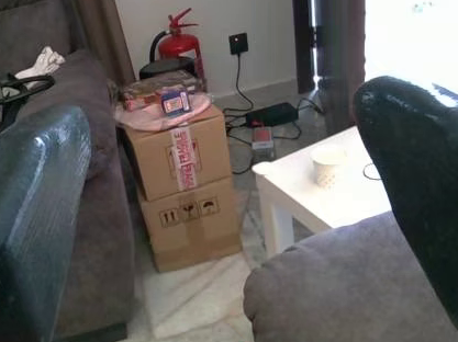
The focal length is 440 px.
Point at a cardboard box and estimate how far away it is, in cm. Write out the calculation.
Position in the image: (192, 224)
Edges: (149, 233), (236, 216)
Apparent size = sqrt((236 - 149)^2 + (233 - 216)^2) = 89 px
True size: about 23.4 cm
Distance from the camera = focal length * true size / apparent size = 440 * 23.4 / 89 = 115.7 cm
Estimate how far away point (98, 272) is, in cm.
90.6
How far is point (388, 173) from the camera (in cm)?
9.0
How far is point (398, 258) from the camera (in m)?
0.39
